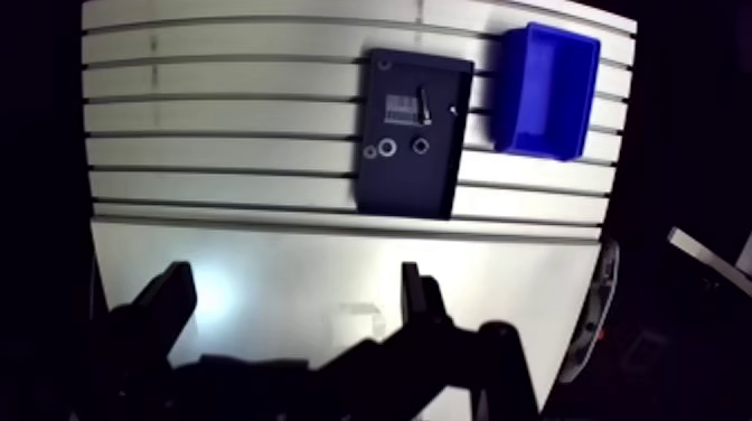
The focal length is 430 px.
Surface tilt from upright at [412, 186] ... 88 degrees
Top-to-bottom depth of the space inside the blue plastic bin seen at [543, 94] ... 2.8 inches
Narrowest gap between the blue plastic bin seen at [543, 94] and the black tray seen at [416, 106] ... 1.4 inches
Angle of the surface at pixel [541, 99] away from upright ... 89 degrees
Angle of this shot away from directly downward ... 18 degrees
